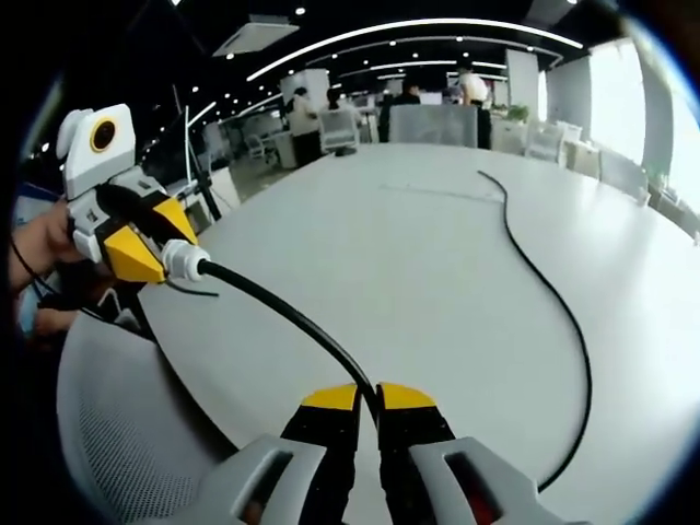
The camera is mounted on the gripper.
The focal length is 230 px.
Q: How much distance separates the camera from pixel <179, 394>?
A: It's roughly 20.5 cm from the lens.
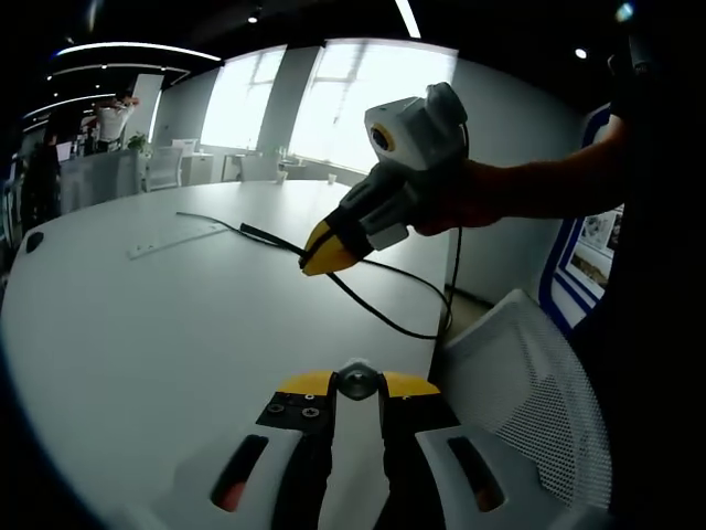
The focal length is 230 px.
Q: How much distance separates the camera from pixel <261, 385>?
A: It's roughly 22.6 cm from the lens.
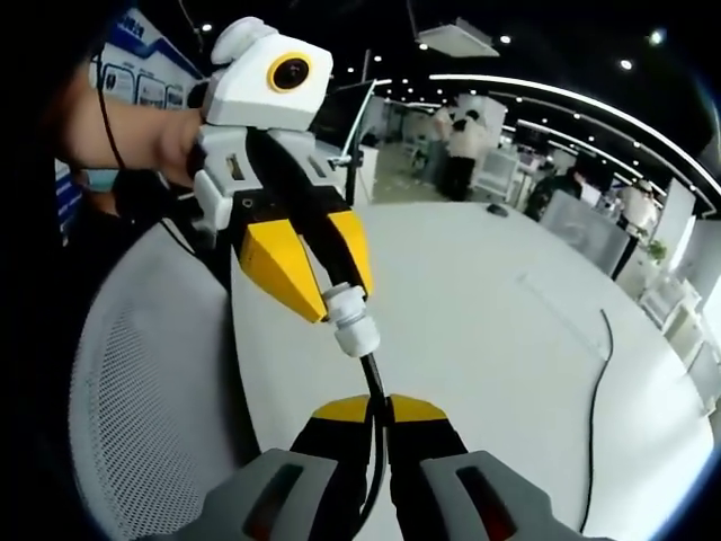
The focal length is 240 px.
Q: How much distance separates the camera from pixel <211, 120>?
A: It's roughly 8.9 cm from the lens.
